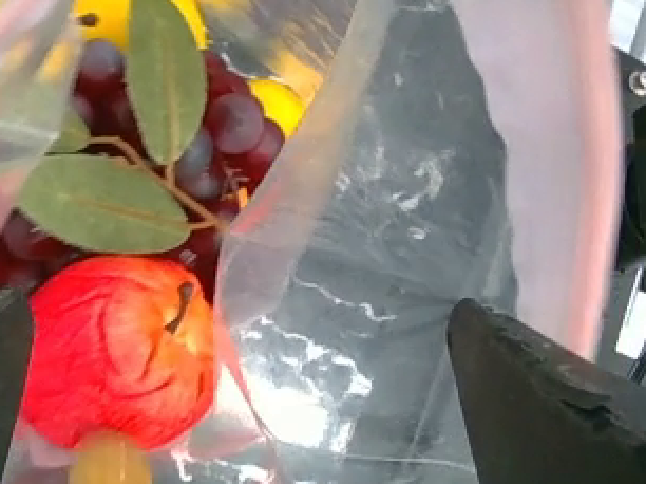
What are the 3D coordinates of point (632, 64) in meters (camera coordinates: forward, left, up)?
(0.493, -0.180, 0.104)

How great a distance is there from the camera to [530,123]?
108mm

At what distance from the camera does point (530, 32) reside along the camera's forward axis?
98 mm

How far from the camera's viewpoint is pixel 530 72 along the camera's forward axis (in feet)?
0.336

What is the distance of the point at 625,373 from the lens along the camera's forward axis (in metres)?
0.465

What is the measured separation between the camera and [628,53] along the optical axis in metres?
0.497

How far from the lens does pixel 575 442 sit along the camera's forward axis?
98 millimetres

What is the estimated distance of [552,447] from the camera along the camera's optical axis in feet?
0.347

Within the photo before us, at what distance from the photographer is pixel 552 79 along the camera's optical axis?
0.102 metres

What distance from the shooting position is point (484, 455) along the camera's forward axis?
133mm
